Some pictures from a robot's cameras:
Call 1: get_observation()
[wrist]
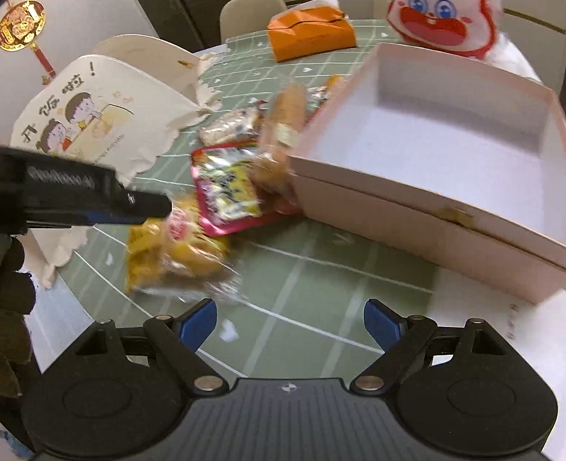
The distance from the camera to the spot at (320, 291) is eighteen centimetres.
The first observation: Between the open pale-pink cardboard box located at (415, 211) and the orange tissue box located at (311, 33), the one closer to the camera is the open pale-pink cardboard box.
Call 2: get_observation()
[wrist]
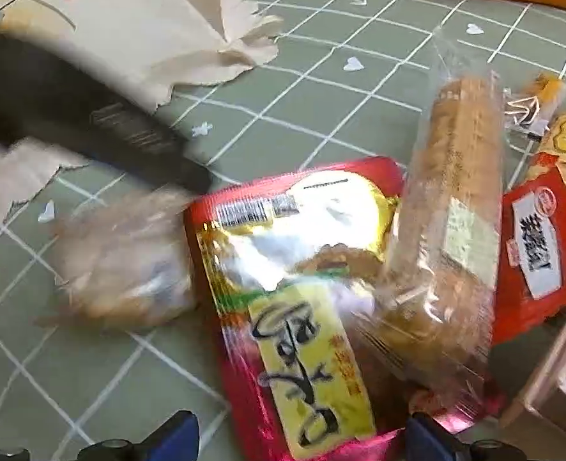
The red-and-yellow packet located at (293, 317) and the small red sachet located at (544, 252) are nine centimetres apart.
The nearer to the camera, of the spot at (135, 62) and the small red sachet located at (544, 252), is the small red sachet located at (544, 252).
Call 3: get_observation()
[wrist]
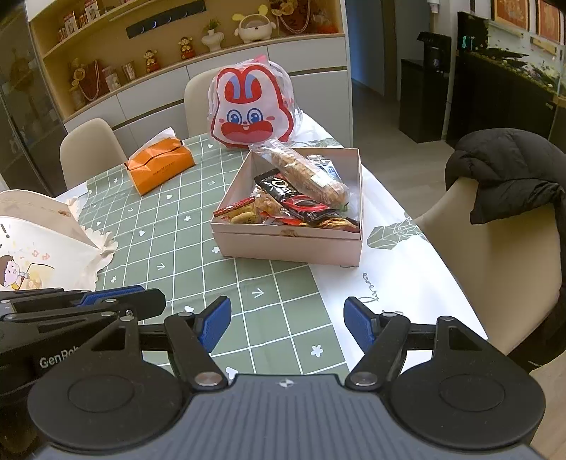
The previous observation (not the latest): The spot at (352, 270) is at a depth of seventeen centimetres.
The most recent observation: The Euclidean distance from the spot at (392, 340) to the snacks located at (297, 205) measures twenty-nine centimetres.
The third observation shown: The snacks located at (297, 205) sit thirty-six centimetres from the camera.
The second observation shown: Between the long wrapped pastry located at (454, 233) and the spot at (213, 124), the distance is eighteen centimetres.
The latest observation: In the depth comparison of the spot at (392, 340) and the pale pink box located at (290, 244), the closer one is the spot at (392, 340).
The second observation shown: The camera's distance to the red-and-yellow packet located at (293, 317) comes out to sixteen centimetres.
